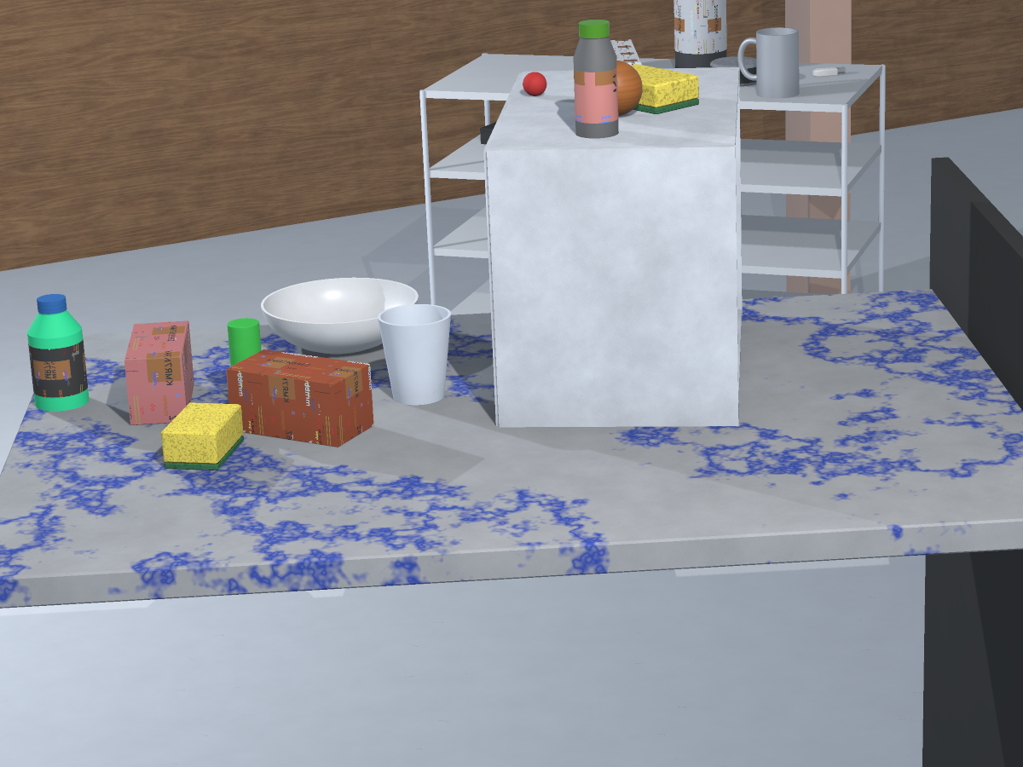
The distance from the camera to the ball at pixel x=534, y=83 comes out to 9 ft.
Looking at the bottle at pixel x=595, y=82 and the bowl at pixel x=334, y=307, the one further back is the bowl.
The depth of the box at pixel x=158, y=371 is 8 ft.
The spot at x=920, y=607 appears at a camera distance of 12 ft.
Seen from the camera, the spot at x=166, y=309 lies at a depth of 18 ft.
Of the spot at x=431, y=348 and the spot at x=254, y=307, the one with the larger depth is the spot at x=254, y=307.
